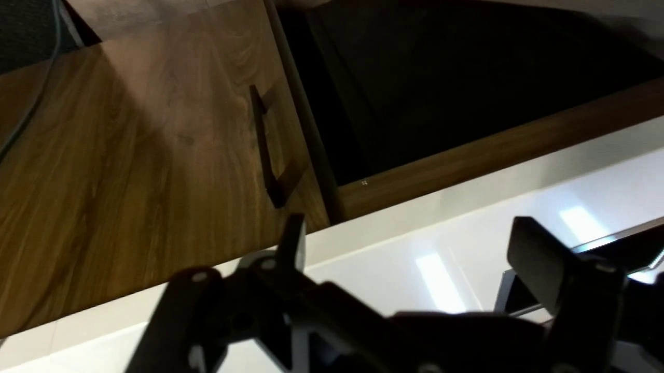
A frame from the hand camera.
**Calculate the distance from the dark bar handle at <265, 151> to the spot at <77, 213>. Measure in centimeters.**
27.2

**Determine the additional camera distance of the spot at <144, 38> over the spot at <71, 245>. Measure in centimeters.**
39.0

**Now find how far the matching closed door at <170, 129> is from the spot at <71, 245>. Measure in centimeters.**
21.1

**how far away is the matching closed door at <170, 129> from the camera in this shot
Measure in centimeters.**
58.5

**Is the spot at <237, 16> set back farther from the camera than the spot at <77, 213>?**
Yep

